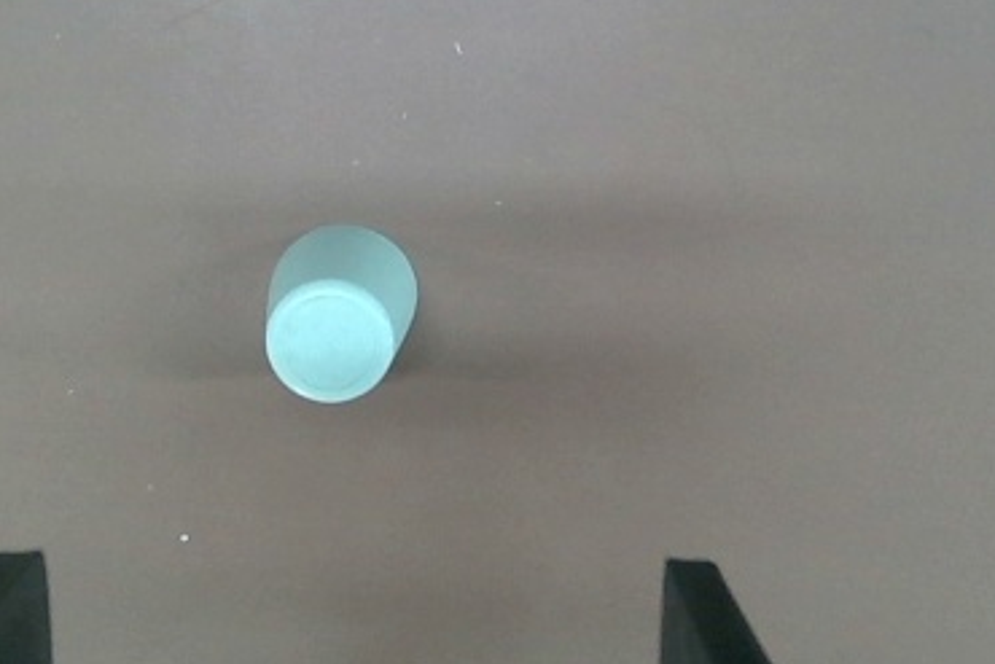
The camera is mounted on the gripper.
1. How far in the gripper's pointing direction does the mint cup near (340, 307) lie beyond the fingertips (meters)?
about 0.284 meters
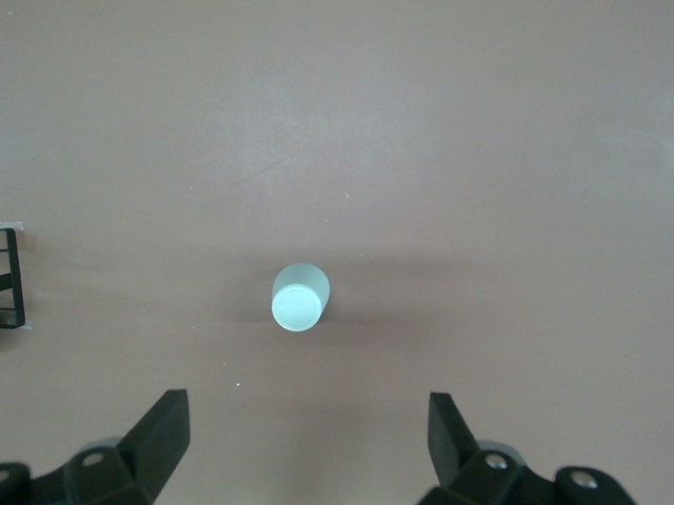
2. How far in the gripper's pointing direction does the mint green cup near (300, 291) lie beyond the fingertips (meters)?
about 0.289 meters
